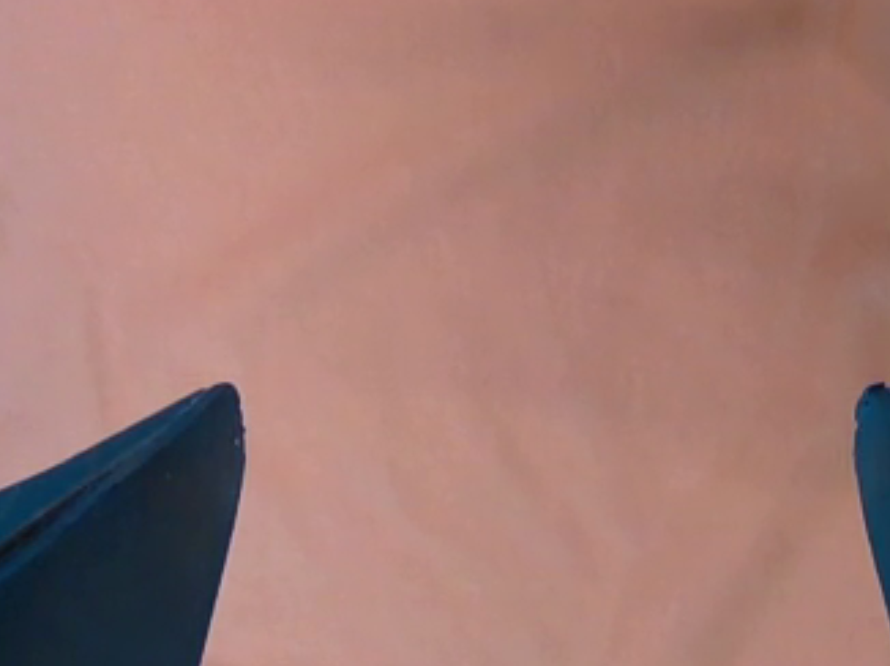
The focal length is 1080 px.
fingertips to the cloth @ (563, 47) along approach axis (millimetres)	89
